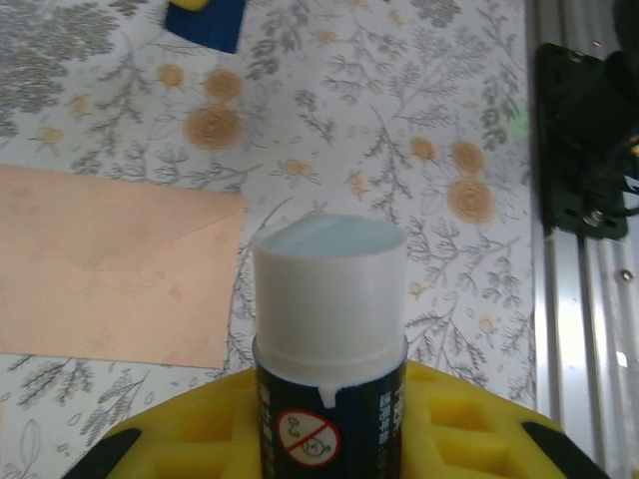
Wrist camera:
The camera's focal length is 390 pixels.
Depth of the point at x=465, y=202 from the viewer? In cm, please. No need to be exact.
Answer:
around 30 cm
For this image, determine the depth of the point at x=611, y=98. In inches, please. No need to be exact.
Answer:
around 11 in
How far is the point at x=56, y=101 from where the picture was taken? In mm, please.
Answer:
around 267 mm
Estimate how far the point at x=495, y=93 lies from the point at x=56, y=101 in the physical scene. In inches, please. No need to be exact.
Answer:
around 14 in
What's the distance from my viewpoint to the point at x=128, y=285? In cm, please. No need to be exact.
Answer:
around 23 cm
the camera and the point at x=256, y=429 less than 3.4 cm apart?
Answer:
no
